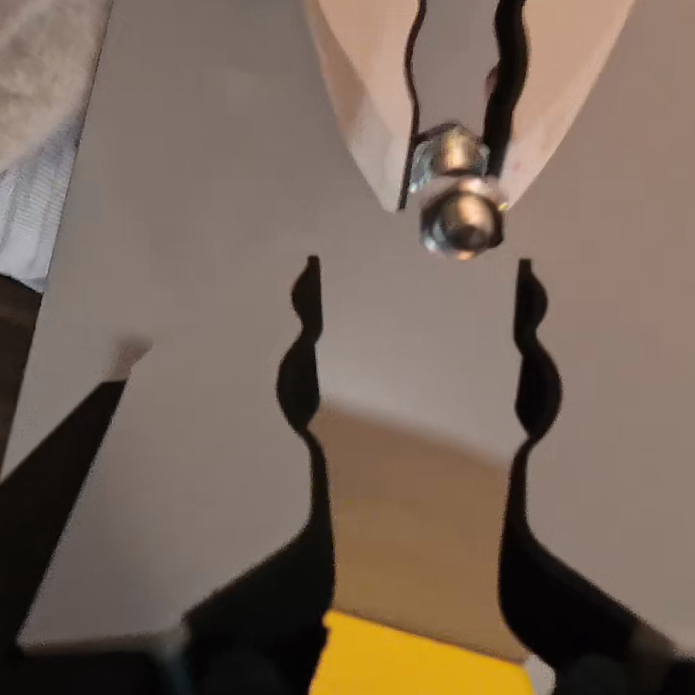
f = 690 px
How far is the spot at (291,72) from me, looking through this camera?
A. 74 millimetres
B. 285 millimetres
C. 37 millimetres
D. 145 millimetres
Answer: B
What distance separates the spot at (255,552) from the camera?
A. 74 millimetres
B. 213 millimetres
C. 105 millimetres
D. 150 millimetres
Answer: A
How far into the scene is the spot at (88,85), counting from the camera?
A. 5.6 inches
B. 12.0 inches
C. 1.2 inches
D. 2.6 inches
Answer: B
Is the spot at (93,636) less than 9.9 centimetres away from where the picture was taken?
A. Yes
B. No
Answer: A
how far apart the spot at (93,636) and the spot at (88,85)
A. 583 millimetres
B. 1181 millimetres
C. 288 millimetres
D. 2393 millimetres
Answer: C
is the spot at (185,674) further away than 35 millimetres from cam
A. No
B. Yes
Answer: B
